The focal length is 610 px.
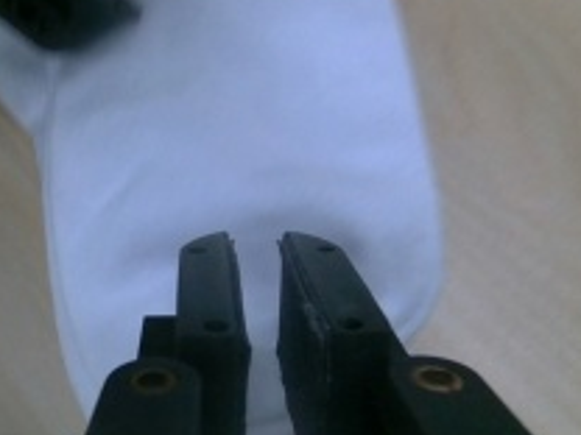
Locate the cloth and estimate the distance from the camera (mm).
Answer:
[241,124], 151 mm

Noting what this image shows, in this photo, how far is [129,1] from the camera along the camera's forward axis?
0.502 feet

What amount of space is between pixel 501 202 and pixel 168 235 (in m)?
0.079

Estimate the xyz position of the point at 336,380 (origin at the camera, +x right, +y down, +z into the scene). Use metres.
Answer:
(0.005, 0.019, 0.071)

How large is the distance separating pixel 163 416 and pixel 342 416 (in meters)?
0.024

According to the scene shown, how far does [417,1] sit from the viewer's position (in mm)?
163

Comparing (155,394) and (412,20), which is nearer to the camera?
(155,394)

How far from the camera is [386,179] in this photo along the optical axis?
147mm

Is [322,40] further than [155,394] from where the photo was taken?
Yes

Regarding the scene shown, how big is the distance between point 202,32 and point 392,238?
71 millimetres

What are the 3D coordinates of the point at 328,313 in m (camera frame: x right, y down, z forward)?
(0.004, 0.012, 0.076)

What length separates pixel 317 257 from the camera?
0.298 feet

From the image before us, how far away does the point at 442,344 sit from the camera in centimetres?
14.5

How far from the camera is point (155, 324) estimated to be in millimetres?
78

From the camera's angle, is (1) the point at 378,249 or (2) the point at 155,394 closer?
(2) the point at 155,394

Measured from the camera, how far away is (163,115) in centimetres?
15.1

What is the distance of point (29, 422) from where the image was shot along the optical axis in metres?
0.139

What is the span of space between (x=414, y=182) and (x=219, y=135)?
1.89 inches
